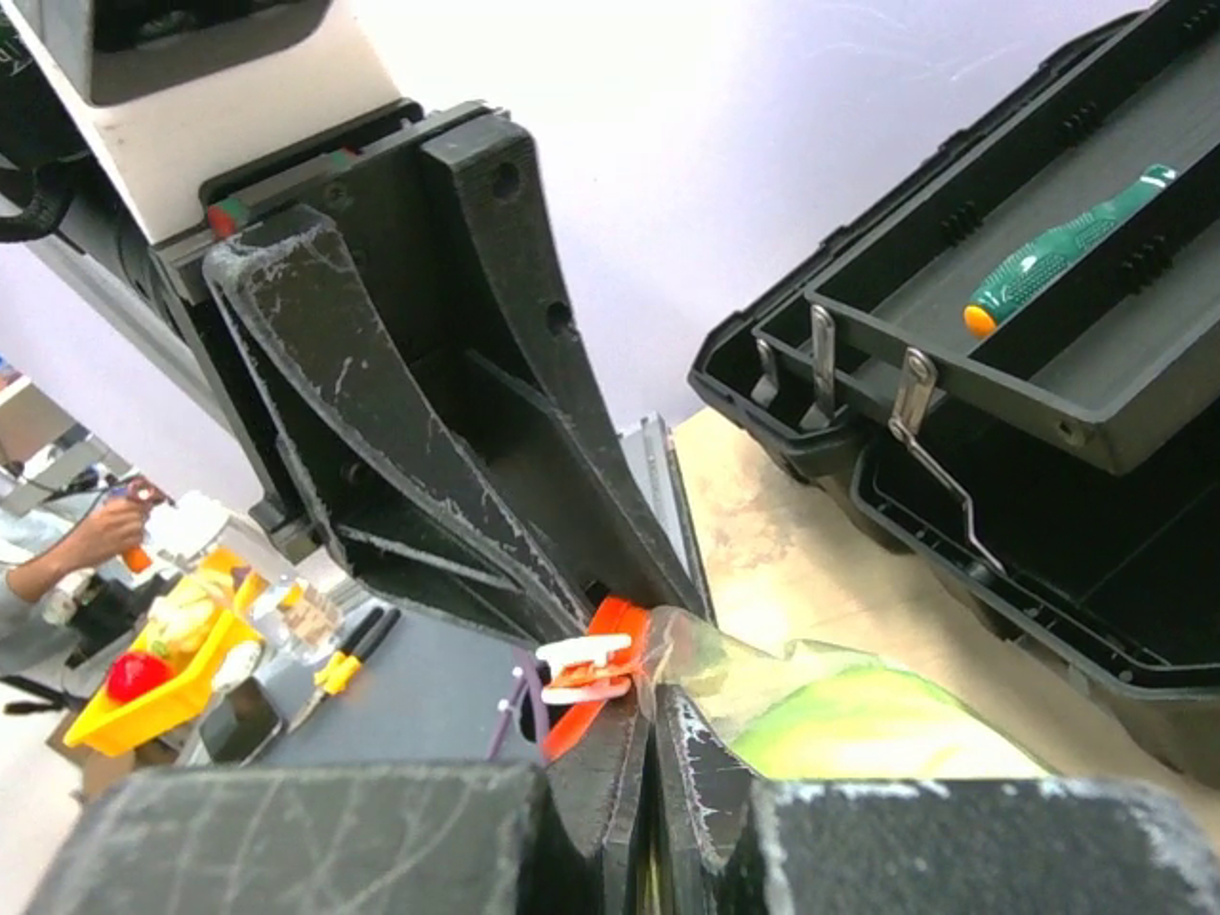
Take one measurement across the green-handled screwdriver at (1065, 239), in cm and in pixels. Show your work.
True size ~ 8.6 cm
Edges: (966, 322), (1156, 164)
Apparent size = sqrt((1156 - 966)**2 + (322 - 164)**2) = 247 px
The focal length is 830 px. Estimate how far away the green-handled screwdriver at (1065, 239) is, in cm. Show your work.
Distance from the camera = focal length * true size / apparent size = 830 * 8.6 / 247 = 28.9 cm
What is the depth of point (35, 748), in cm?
239.6
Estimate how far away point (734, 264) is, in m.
0.736
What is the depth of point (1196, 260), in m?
0.268
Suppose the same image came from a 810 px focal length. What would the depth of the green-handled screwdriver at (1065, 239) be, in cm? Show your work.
Distance from the camera = focal length * true size / apparent size = 810 * 8.6 / 247 = 28.2 cm
